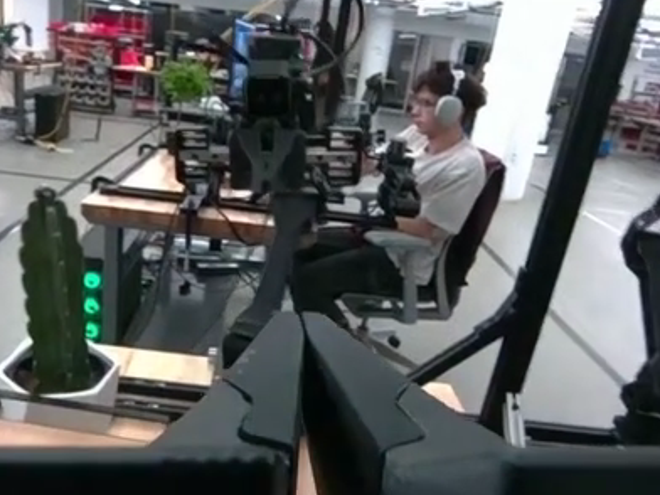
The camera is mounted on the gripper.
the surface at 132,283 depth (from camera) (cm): 226.2
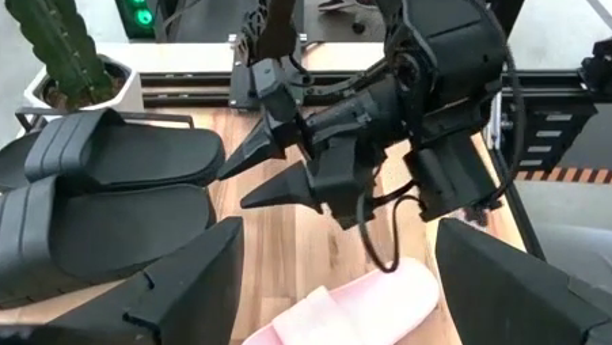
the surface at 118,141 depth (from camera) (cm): 49.0
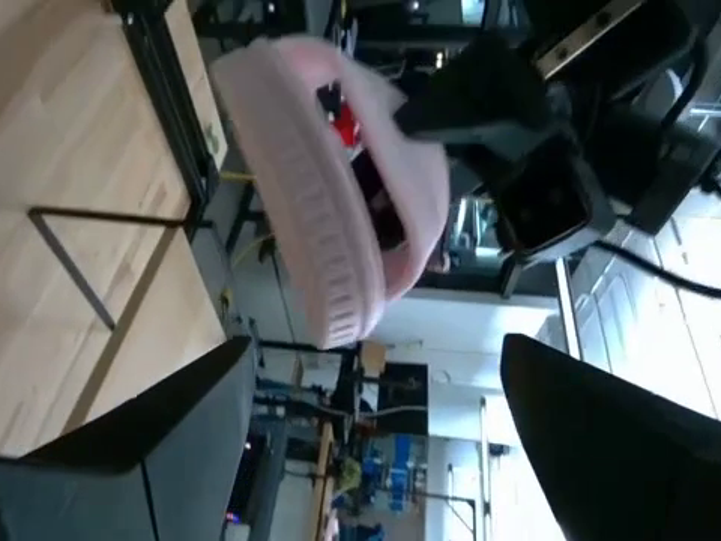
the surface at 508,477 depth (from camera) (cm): 473.2
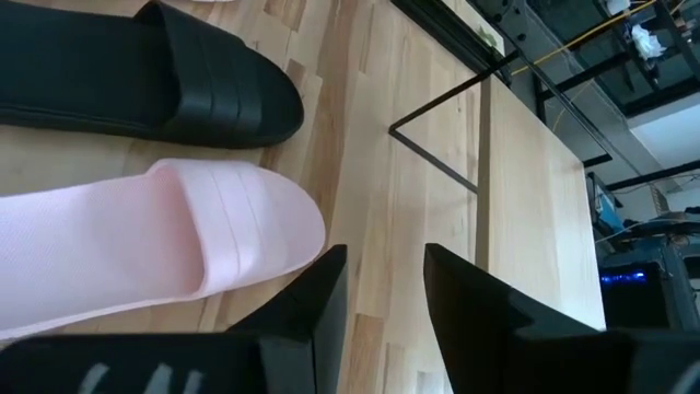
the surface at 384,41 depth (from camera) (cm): 50.9
